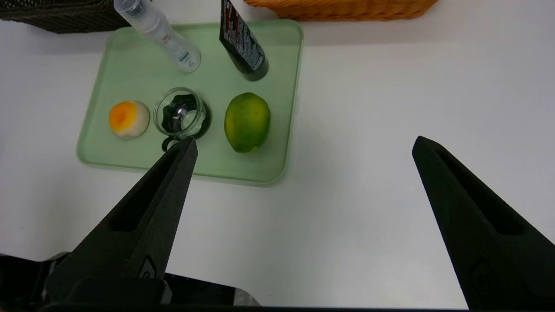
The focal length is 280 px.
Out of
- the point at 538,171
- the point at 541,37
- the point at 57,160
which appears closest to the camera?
the point at 538,171

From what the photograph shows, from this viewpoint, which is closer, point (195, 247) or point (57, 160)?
point (195, 247)

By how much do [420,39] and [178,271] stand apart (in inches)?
18.98

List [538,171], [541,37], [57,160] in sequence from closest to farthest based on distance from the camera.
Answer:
1. [538,171]
2. [541,37]
3. [57,160]

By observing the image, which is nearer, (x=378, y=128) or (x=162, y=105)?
(x=378, y=128)

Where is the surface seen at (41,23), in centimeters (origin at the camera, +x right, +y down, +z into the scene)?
(-44.4, -25.1, 52.0)

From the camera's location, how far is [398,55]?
403mm

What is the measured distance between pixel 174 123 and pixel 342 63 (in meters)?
0.266

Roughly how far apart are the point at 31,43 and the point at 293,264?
0.699 metres

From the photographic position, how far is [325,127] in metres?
0.402

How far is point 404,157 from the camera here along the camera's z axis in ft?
1.204

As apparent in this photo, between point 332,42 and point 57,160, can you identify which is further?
point 57,160

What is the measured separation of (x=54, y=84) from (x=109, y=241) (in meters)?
0.643

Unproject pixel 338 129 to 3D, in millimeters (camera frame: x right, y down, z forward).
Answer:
(83, -39, 396)

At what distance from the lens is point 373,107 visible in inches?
15.47

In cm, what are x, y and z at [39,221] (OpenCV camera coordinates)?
(-41.3, 11.0, 47.9)

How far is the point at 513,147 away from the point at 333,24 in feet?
0.982

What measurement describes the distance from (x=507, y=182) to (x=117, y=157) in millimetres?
562

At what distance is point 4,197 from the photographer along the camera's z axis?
0.509 m

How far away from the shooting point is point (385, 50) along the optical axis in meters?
0.409

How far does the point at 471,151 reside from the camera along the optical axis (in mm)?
350

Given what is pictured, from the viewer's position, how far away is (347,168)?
1.248 feet

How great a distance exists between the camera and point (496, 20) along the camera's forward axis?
38.4 centimetres
